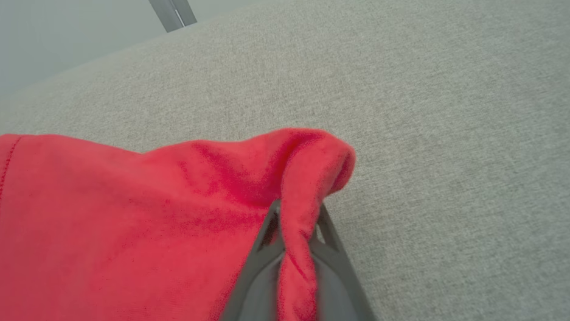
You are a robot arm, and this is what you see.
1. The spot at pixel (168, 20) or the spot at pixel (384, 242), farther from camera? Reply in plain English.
The more distant is the spot at pixel (168, 20).
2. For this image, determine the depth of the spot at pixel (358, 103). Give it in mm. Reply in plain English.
194 millimetres.
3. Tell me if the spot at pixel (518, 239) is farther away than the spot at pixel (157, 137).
No.
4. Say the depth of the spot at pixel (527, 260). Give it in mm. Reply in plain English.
I'd estimate 119 millimetres.
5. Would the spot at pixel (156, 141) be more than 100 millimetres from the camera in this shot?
Yes.
